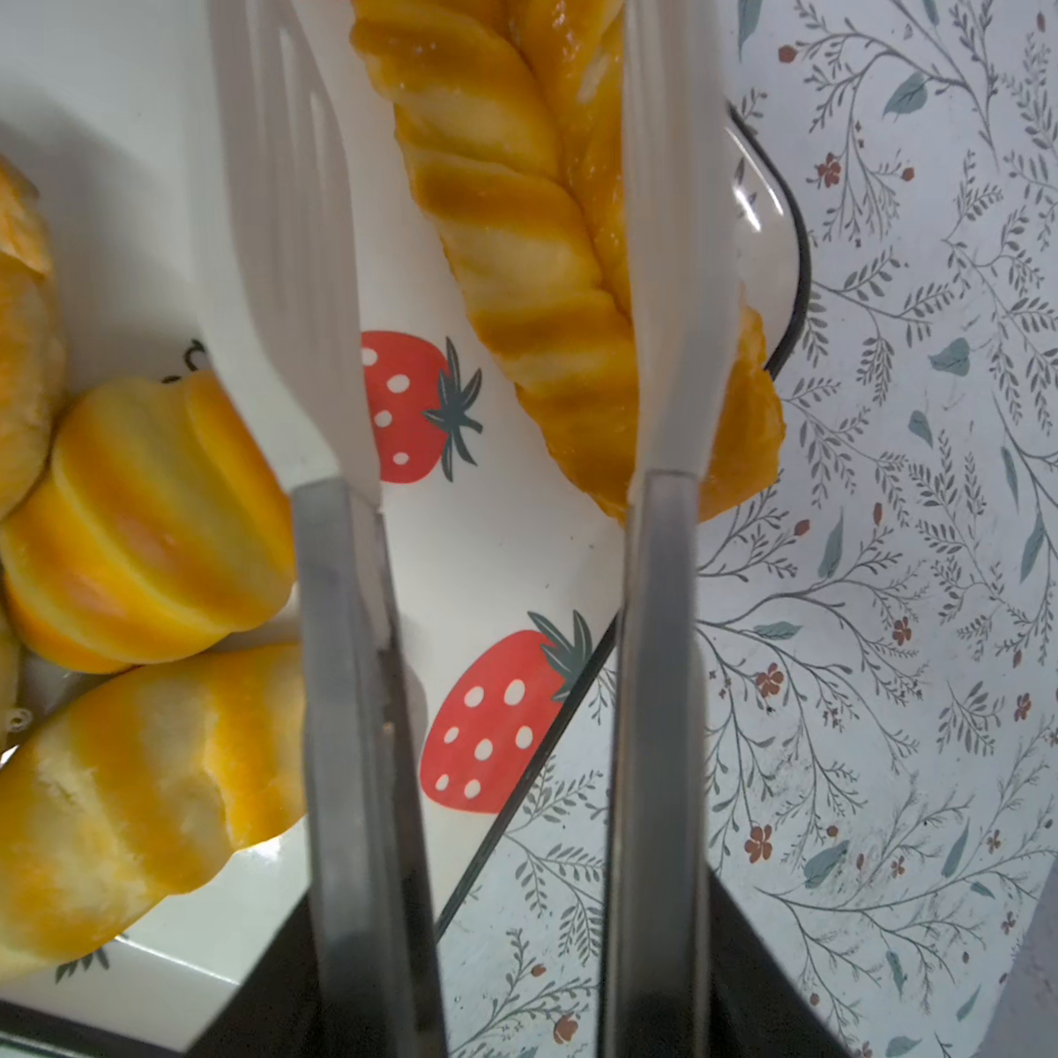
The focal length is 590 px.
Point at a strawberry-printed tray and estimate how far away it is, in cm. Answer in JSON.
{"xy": [50, 78], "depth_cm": 15.2}
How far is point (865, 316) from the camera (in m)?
0.278
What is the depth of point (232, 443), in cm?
14.4
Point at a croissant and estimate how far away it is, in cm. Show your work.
Location: (156, 777)
Endpoints: (38, 730), (147, 911)
Size in the image = √((147 - 38)² + (911 - 730)²) = 211 px
True size ≈ 5.1 cm
Depth = focal length × true size / size in the image = 590 × 5.1 / 211 = 14.3 cm
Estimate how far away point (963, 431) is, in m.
0.313
